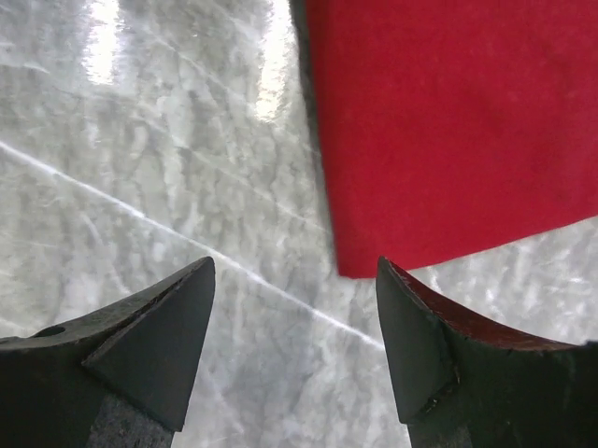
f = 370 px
(1) How much is the distance from point 484,273 to point 583,116 (centimeters)? Return JSON.
Solution: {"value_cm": 11.0}
(2) Need depth of point 418,226 from the camera. [centimeters] Return JSON.
Solution: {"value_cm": 21.4}
(3) depth of point 85,26
[centimeters] Return JSON.
Solution: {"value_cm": 16.2}
(4) How far into the scene is point 204,203, counting from the camera (centimeters)? Return JSON.
Solution: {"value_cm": 18.7}
(5) Estimate depth: point 583,116. [centimeters] Return JSON.
Solution: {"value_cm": 21.5}
(6) I'm checking: point 40,265 further than 10cm from the camera? Return JSON.
Solution: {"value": true}
